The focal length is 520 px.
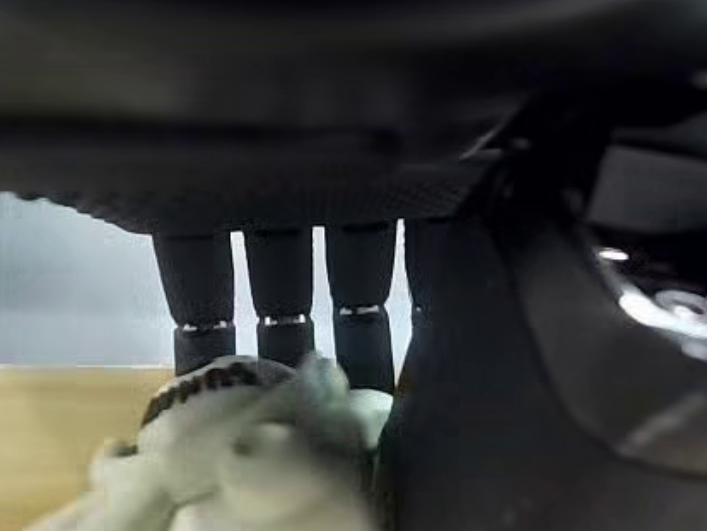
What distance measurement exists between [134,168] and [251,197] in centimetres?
1.9

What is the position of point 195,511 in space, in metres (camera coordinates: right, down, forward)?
(-0.022, 0.035, 0.072)

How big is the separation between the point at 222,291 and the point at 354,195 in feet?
0.214

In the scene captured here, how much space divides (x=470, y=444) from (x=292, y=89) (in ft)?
0.154

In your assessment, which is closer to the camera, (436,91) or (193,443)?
(436,91)

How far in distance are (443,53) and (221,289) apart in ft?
0.311

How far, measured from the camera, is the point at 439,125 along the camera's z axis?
0.060 m

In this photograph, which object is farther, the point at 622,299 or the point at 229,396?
the point at 229,396

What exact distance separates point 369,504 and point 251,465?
0.019m

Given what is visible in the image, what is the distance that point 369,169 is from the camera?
0.068 meters

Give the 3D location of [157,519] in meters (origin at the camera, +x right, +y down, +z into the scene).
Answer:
(-0.029, 0.037, 0.074)

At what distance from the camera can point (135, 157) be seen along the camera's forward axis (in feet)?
0.204

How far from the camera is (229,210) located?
0.274 feet

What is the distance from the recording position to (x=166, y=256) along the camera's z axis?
122mm

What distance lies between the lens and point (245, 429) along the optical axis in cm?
8.0

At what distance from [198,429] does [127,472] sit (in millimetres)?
12

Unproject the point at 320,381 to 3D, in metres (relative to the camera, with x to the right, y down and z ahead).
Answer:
(-0.006, 0.020, 0.088)

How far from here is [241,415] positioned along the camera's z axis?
0.272ft

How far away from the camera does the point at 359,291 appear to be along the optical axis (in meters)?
0.131

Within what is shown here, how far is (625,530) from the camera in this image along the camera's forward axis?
56 mm
